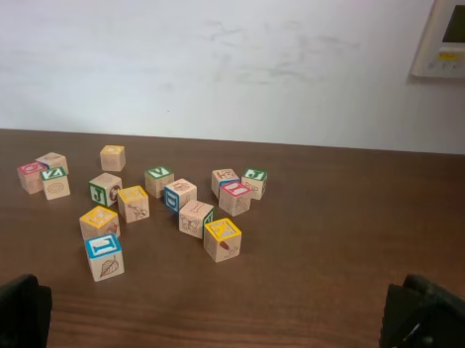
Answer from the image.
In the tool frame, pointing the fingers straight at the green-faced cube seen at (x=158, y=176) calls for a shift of 59 mm left and 108 mm down.
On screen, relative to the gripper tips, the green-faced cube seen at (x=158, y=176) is higher.
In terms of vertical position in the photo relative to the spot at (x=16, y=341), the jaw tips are further up.
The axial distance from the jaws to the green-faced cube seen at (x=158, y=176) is 323 mm.
